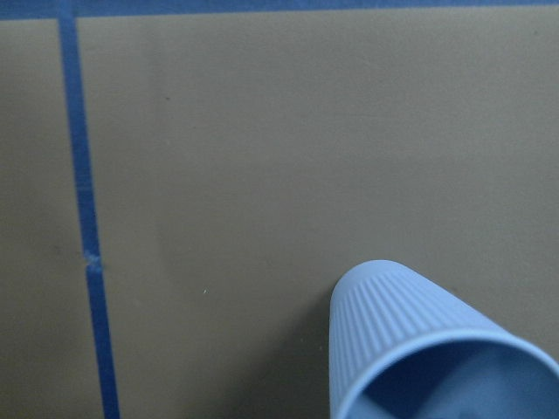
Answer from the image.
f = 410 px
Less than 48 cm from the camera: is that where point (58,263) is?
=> Yes.
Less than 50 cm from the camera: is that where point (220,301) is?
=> Yes.
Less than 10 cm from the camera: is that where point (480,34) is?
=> No.
